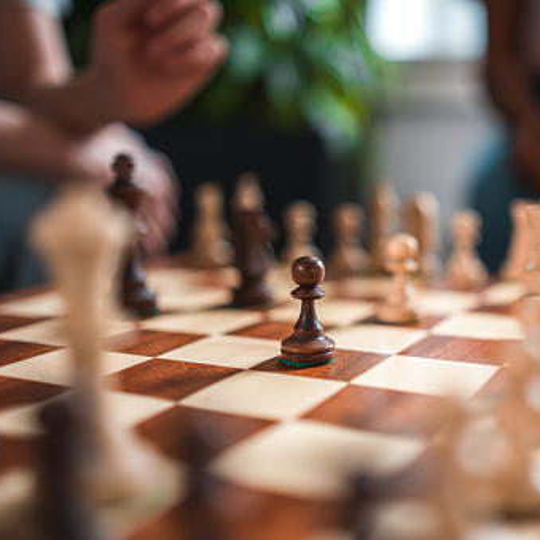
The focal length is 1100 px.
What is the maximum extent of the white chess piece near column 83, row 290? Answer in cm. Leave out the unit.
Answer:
9.2
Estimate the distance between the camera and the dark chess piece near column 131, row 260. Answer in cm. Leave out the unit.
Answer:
52.4
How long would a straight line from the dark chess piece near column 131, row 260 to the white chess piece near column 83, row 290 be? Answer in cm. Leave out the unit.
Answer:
20.1
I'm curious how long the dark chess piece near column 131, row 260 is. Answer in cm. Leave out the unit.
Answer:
7.5
